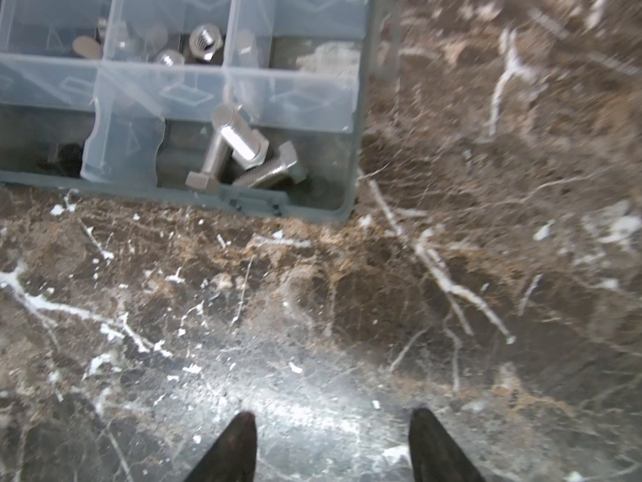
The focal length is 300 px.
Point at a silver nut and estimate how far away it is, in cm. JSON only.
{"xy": [205, 39], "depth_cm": 21.3}
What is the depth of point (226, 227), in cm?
21.2
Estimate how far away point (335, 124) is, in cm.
19.6
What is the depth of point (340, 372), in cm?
19.6
